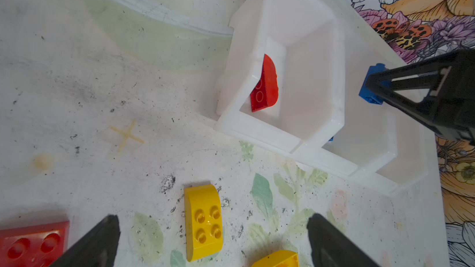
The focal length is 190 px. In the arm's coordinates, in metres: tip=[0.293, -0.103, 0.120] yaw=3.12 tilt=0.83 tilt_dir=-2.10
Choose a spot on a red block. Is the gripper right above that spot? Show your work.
Red block: at (17, 254)
Spot straight below the gripper: (160, 198)
Gap right in the image ~ -0.094 m
Gap up in the image ~ -0.023 m
Image right, in the arm's axes = (cos(yaw), sin(yaw)) = (cos(3.12), sin(3.12)) = (-1.000, 0.022)
Image up, in the arm's axes = (-sin(yaw), cos(yaw)) = (-0.022, -1.000)
Move = gap right * image right + gap up * image up = -0.094 * (-1.000, 0.022) + (-0.023) * (-0.022, -1.000) = (0.095, 0.021) m
New position = tip + move = (0.293, -0.103) + (0.095, 0.021) = (0.388, -0.082) m
Length of the move = sqrt(0.095**2 + 0.021**2) = 0.097 m
Lined up (within 0.02 m)? 0.097 >= 0.02, so no
